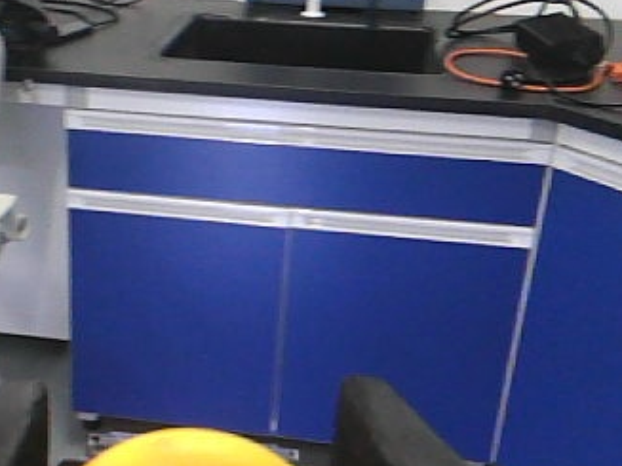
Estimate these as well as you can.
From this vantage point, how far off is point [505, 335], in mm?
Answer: Roughly 1675 mm.
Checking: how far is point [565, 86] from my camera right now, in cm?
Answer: Roughly 155.9 cm.
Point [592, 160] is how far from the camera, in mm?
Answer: Roughly 1485 mm.
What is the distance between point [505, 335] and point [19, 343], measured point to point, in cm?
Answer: Roughly 108.8 cm.
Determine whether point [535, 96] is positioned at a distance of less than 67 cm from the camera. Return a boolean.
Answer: False
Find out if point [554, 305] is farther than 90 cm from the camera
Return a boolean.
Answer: True
